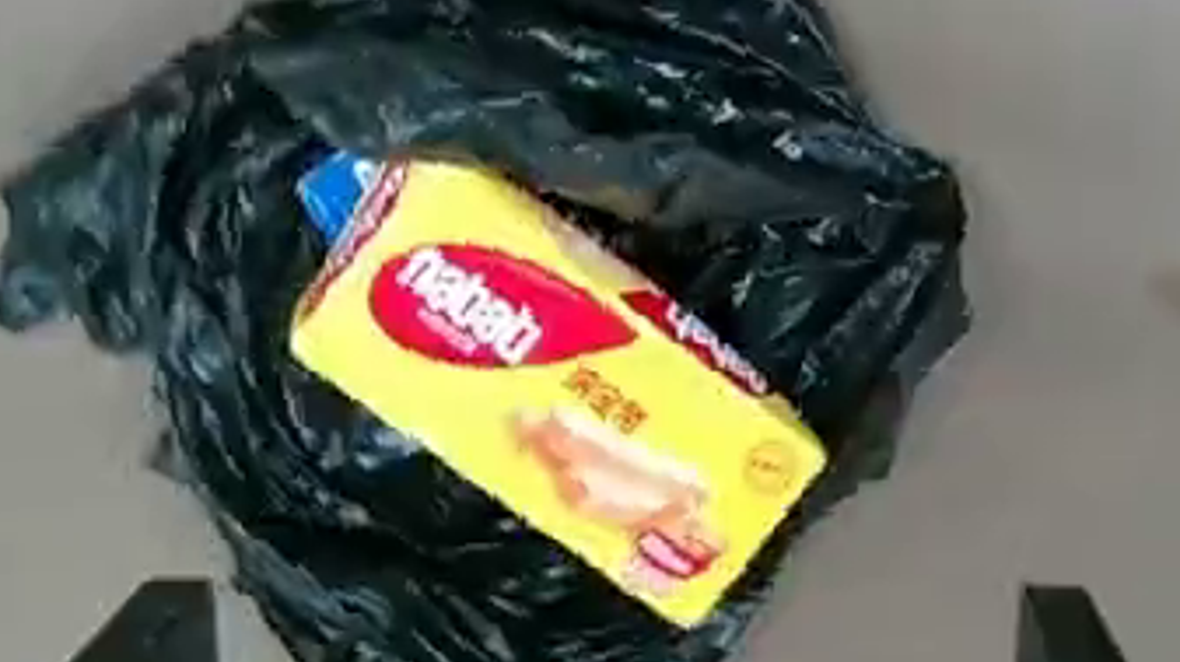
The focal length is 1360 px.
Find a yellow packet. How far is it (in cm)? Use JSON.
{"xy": [568, 397], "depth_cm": 53.3}
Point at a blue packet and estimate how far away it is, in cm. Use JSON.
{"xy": [330, 187], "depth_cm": 54.1}
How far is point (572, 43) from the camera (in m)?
0.546
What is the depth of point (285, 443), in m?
0.619
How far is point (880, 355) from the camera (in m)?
0.583
